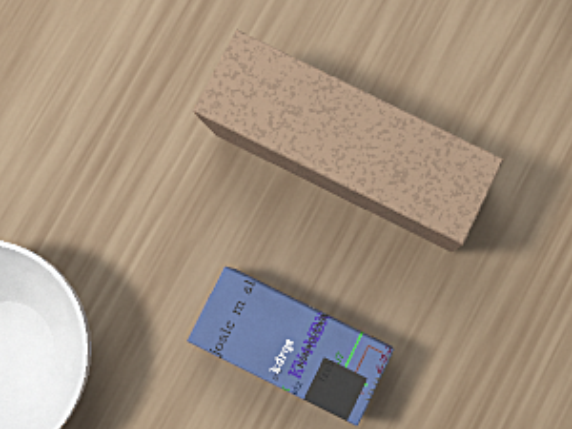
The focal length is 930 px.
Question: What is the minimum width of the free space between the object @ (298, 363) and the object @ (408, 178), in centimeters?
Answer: 6

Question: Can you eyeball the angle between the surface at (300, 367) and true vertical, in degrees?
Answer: 90

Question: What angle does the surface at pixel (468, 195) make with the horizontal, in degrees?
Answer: 0

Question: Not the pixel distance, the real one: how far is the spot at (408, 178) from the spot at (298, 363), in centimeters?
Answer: 12

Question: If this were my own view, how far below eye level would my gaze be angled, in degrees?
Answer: 82

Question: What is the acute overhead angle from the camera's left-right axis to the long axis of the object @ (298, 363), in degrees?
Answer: 27

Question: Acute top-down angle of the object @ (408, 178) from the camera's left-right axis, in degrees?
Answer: 27

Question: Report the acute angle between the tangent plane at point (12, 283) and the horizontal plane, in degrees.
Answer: 40

